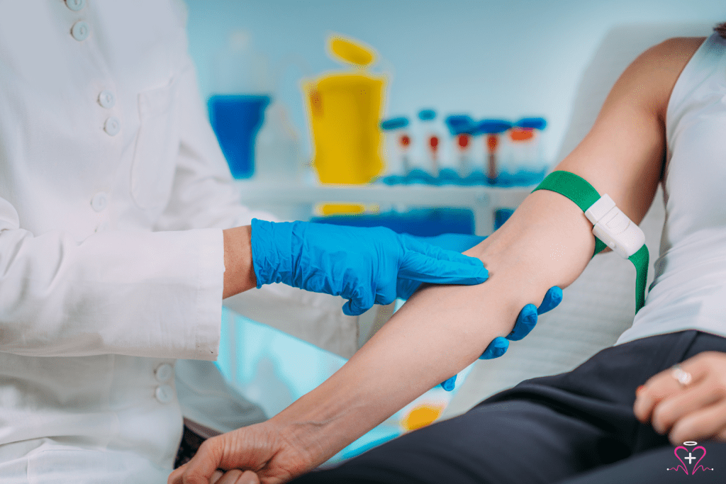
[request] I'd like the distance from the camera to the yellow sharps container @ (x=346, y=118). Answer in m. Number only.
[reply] 0.982
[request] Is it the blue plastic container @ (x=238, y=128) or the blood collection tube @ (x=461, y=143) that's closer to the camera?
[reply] blood collection tube
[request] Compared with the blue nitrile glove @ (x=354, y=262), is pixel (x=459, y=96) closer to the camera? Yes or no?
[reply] No.
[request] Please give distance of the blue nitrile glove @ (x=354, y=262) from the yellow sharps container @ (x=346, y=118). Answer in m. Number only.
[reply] 0.477
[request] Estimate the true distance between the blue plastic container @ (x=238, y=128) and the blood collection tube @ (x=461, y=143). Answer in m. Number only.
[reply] 0.398
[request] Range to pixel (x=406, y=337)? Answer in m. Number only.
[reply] 0.560
